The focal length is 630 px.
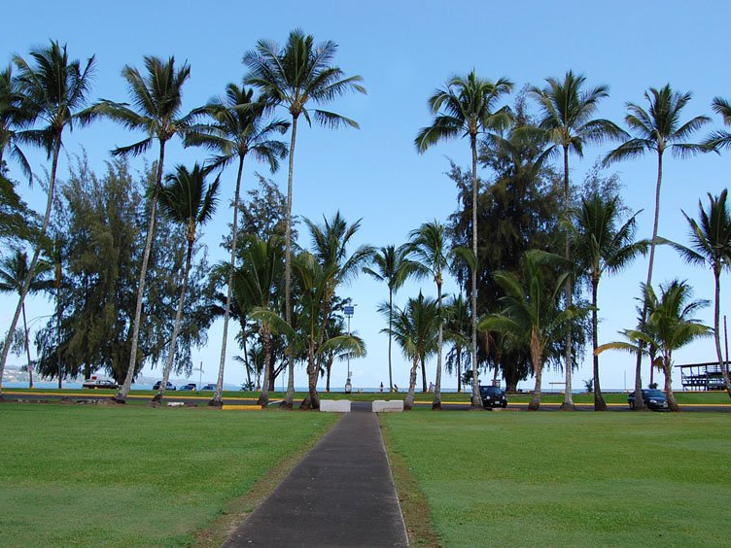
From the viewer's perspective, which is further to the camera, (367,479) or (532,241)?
(532,241)

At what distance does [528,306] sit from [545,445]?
55.9ft

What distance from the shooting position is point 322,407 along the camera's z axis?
2754 centimetres

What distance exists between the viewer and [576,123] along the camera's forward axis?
105 feet

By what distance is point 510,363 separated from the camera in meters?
46.2

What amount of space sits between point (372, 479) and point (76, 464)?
13.6 ft

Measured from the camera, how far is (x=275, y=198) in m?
50.2

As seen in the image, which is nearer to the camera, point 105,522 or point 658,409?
point 105,522

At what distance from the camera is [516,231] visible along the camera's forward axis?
43.5 meters

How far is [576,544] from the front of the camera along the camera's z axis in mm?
4918

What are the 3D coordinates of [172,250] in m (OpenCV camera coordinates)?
(-14.39, -1.78, 46.52)

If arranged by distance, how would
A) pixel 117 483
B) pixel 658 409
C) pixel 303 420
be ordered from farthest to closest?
pixel 658 409 → pixel 303 420 → pixel 117 483

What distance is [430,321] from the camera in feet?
95.2

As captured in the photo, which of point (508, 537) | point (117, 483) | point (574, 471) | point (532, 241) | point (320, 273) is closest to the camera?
point (508, 537)

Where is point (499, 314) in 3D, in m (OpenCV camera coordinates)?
(6.61, 1.99, 31.08)

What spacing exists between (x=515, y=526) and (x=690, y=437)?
37.0 feet

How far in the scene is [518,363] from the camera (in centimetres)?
4575

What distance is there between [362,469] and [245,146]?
2487 centimetres

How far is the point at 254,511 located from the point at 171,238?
4319 cm

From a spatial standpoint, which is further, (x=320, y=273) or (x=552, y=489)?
(x=320, y=273)

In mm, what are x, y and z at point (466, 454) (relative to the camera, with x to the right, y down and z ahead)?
(1774, 3181, 11081)

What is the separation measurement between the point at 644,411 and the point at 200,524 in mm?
28624

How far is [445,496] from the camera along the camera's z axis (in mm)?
6958
